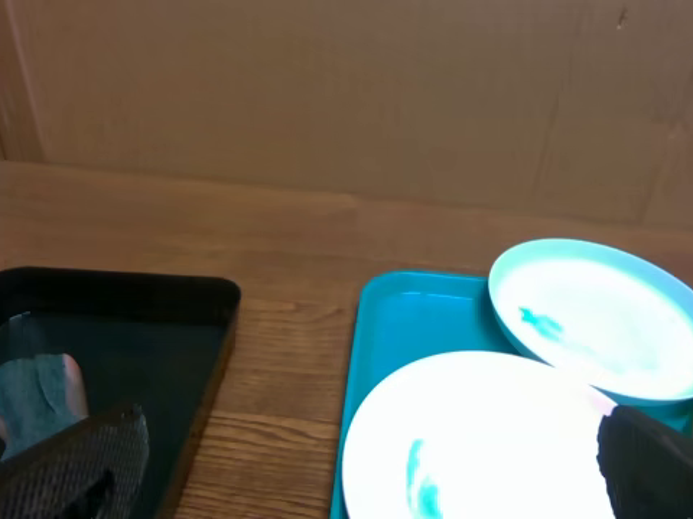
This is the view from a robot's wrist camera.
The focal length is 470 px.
What's the lateral misalignment of the white plate at [471, 440] relative to the jaws? In centimeters, please.
=> Roughly 5.9 centimetres right.
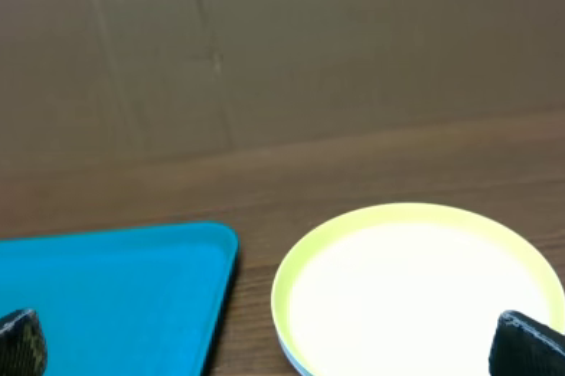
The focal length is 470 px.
What's the lateral misalignment of the light blue plate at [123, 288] relative to the jaws? In centimeters, please.
=> Roughly 12.9 centimetres left.
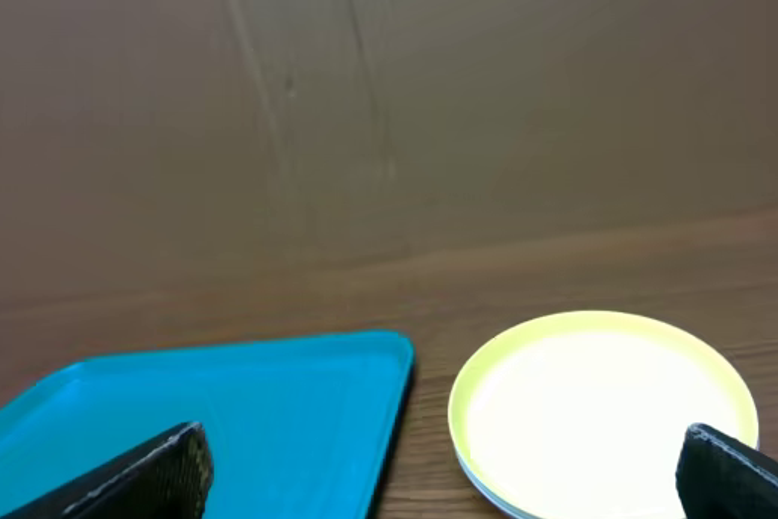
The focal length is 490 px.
What's the lateral misalignment of the light blue plate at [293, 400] relative to the jaws? In centimeters, please.
=> Roughly 12.9 centimetres left.
